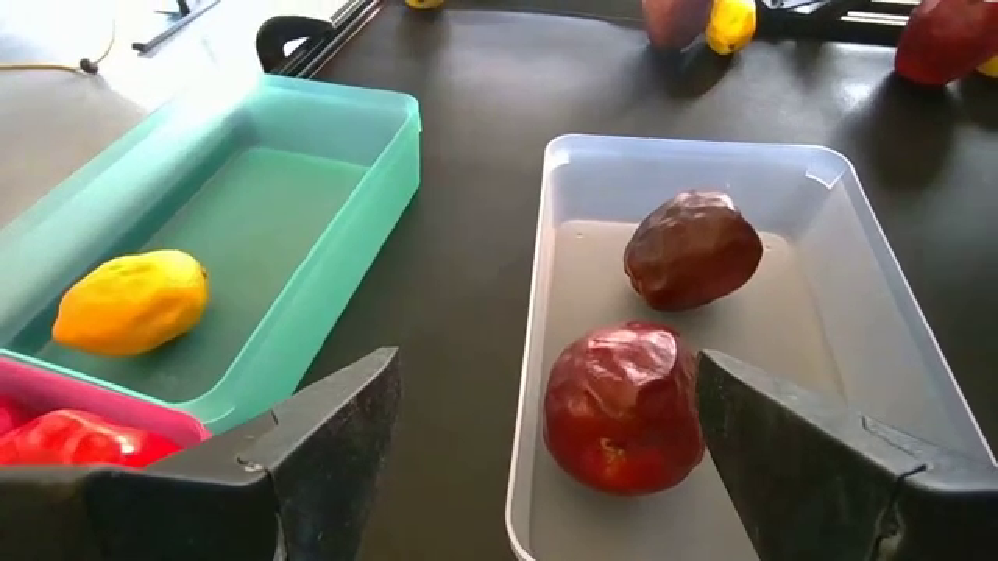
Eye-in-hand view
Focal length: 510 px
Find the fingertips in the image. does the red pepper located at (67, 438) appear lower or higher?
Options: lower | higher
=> lower
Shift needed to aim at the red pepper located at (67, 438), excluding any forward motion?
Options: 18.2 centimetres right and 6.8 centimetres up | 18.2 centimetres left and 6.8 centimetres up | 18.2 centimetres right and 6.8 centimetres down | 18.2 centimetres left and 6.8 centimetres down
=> 18.2 centimetres left and 6.8 centimetres down
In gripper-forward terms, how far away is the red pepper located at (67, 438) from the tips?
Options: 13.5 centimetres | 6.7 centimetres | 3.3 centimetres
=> 6.7 centimetres
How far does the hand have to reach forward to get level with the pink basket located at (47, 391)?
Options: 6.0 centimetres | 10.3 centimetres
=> 10.3 centimetres
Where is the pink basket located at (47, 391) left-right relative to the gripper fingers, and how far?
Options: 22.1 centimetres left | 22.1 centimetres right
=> 22.1 centimetres left
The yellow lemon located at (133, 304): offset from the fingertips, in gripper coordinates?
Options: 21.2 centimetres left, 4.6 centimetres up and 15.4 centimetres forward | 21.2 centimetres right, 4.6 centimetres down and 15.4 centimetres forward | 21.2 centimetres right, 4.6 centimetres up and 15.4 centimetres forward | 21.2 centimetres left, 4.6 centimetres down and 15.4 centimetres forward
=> 21.2 centimetres left, 4.6 centimetres down and 15.4 centimetres forward
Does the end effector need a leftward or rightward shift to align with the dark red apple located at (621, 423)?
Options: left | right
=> right
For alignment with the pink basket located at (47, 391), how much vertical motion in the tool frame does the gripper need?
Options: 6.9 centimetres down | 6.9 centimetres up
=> 6.9 centimetres down
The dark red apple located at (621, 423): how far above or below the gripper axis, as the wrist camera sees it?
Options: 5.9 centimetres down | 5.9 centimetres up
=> 5.9 centimetres down
